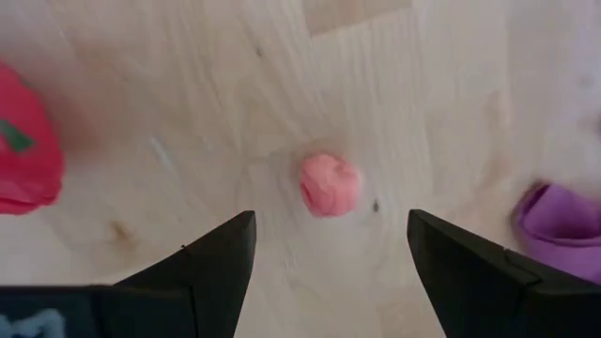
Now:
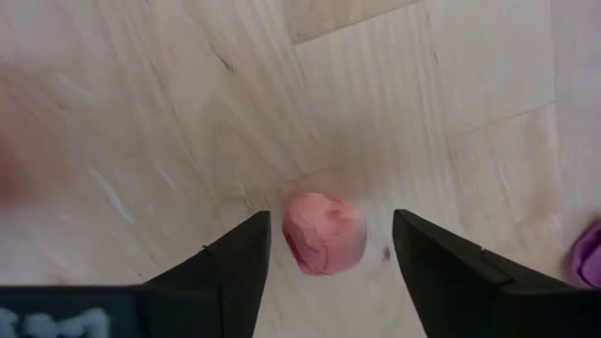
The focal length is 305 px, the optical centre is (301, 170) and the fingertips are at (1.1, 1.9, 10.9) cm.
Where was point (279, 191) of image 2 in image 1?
[295, 152]
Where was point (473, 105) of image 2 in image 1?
[446, 88]
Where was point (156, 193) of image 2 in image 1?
[197, 154]
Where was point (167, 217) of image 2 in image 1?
[205, 173]
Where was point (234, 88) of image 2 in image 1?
[262, 70]
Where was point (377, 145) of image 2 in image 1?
[371, 117]
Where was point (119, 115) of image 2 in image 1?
[171, 90]
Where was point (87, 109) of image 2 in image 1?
[147, 84]
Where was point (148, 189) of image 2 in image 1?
[191, 150]
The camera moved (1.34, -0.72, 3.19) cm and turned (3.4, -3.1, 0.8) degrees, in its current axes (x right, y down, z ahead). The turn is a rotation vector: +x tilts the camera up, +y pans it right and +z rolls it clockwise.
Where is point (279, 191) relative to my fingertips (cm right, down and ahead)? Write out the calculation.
Match in image 1: (295, 152)
Lens distortion: small
Corrected for the turn = (295, 152) rotated by (-3.4, 3.1, -0.8) degrees = (311, 170)
Parallax in x = 311 - 279 = 32 px
Pixels from centre = 311 - 301 = 10 px
Depth = (focal length × move right - pixels from centre × move ahead) / parallax = (305 × 1.34 - 10 × 3.19) / 32 = (408.7 - 31.9) / 32 = 376.8 / 32 = 11.8 cm
Right of the camera = (x - centre x) × depth / focal length = (279 - 301) × 11.8 / 305 = -0.9 cm
Down from the camera = (y - centre y) × depth / focal length = (191 - 170) × 11.8 / 305 = 0.8 cm
Offset = (right, down, depth) - fingertips = (-0.9, 0.8, 11.8) - (1.1, 1.9, 10.9) = (-2.0, -1.1, 0.9) cm
Would the fingertips close on that exact spot? maybe
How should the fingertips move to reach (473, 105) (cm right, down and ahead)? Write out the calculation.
Match in image 1: (446, 88)
Lens distortion: small, but the point shifts too little to triangulate reliably
Depth by eye ≈ 11.8 cm
Right of the camera = (x - centre x) × depth / focal length = (473 - 301) × 11.8 / 305 = 6.7 cm
Down from the camera = (y - centre y) × depth / focal length = (105 - 170) × 11.8 / 305 = -2.5 cm
Offset = (right, down, depth) - fingertips = (6.7, -2.5, 11.8) - (1.1, 1.9, 10.9) = (5.6, -4.4, 0.9) cm
Would the fingertips close on that exact spot? no
